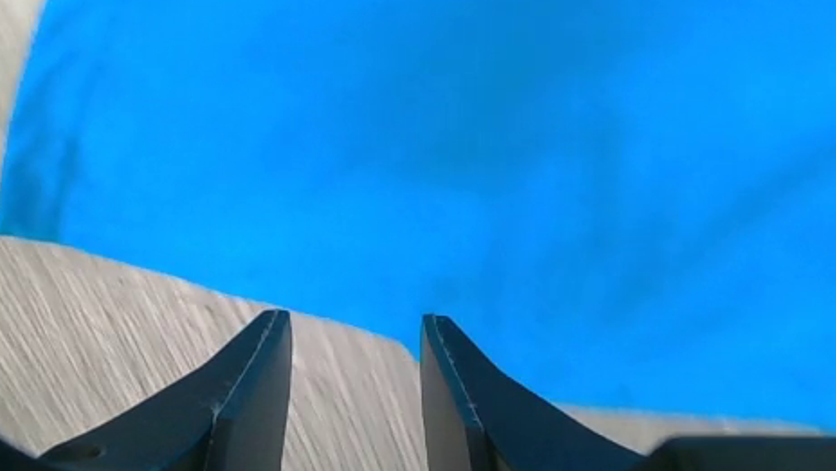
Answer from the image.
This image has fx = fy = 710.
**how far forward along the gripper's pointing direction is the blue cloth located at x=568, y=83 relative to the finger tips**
84 mm.

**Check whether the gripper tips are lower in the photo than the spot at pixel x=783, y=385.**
No.

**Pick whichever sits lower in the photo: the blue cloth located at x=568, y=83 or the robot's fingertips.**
The robot's fingertips are lower in the photo.

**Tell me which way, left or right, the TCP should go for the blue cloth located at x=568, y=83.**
Right, no doubt.

